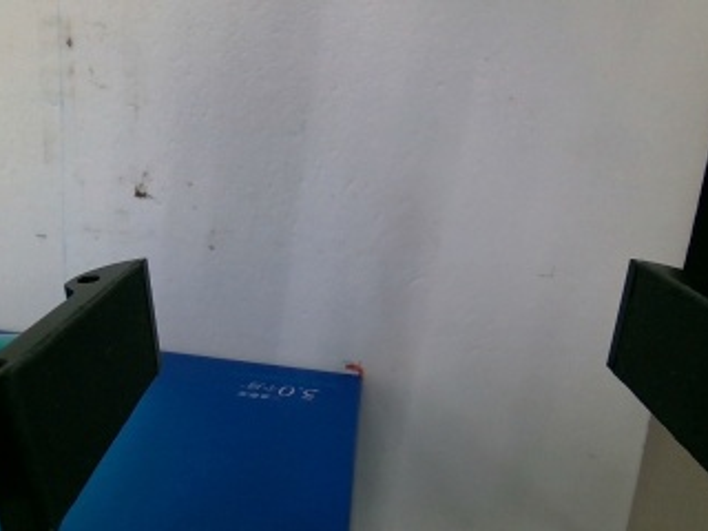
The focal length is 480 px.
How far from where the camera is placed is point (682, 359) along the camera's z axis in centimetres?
8.0

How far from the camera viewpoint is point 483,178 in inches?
8.78

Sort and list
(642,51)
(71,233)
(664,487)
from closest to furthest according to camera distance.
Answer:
(642,51) → (71,233) → (664,487)

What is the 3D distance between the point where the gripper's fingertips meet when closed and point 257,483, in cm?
8.3

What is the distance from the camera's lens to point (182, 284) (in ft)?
0.780

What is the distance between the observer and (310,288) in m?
0.235

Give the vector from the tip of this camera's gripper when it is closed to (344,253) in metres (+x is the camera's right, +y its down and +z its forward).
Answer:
(-0.011, -0.013, 0.118)

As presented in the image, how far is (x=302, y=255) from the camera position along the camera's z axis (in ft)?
0.764

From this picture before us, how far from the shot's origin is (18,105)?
22.6 centimetres

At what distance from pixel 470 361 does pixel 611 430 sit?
8.0 centimetres

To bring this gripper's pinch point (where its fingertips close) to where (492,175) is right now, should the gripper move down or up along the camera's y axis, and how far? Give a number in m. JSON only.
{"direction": "up", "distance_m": 0.049}

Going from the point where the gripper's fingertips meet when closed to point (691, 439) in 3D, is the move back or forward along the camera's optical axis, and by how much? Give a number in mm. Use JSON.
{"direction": "back", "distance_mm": 36}

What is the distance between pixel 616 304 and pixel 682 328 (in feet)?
0.550

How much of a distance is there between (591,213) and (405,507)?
0.176m

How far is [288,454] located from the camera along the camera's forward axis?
17.0 centimetres

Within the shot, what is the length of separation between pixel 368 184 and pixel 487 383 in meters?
0.115

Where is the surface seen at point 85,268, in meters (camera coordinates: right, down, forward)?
(-0.136, 0.002, 0.239)

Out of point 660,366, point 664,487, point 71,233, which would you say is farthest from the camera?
point 664,487

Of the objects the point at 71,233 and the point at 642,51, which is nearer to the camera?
the point at 642,51

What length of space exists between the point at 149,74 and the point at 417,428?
0.216 meters

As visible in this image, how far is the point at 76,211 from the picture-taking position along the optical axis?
0.767 ft

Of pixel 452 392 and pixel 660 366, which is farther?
pixel 452 392

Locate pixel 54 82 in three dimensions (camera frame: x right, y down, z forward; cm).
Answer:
(-14.3, -8.7, 22.3)

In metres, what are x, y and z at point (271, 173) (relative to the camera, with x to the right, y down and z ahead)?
(-0.039, -0.043, 0.227)

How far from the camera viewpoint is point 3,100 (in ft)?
0.741

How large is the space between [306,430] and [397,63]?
0.533 ft
